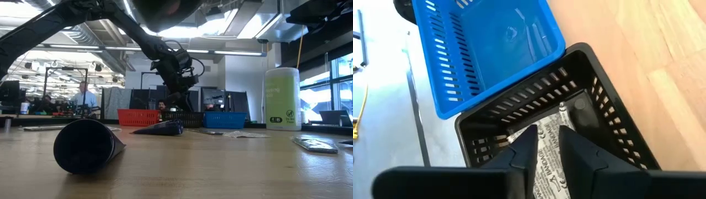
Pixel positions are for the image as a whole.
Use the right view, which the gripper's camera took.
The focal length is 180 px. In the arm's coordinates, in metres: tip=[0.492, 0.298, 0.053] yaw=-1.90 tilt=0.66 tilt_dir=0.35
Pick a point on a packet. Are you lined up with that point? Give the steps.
Packet: at (550, 149)
Spot straight below the gripper: (568, 131)
Error right in the image ≈ -0.016 m
Error up in the image ≈ -0.016 m
Image right, in the arm's axes = (cos(yaw), sin(yaw)) = (cos(-1.90), sin(-1.90)) = (-0.323, -0.946)
Image up, in the arm's axes = (-sin(yaw), cos(yaw)) = (0.946, -0.323)
Move = error right × image right + error up × image up = -0.016 × (-0.323, -0.946) + (-0.016) × (0.946, -0.323) = (-0.010, 0.020) m
New position = tip + move = (0.492, 0.298) + (-0.010, 0.020) = (0.482, 0.318) m
Length of the move = √((-0.010)² + 0.020²) = 0.022 m
Lined up (within 0.02 m)? 0.022 ≥ 0.02, so no
